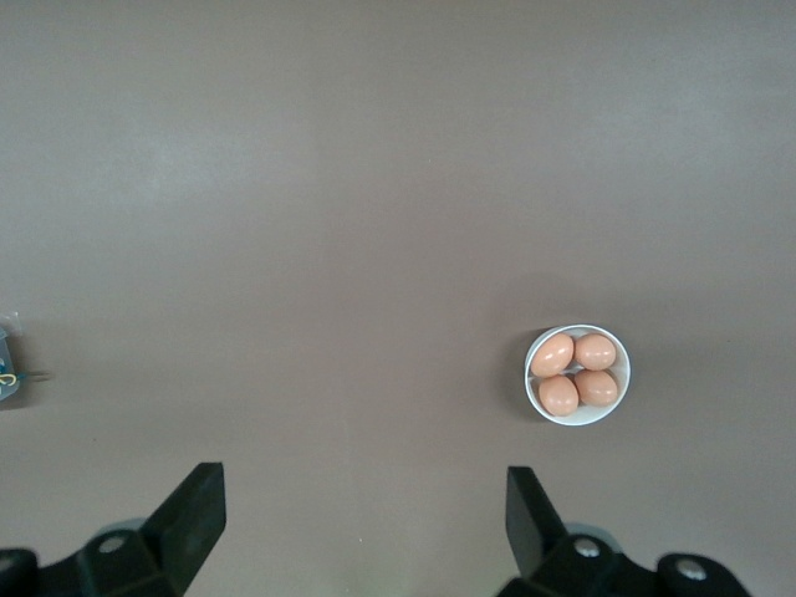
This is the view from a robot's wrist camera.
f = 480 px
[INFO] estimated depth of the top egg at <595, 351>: 53.0 cm
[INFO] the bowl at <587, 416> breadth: 11.5 cm
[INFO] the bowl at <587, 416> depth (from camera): 54.7 cm
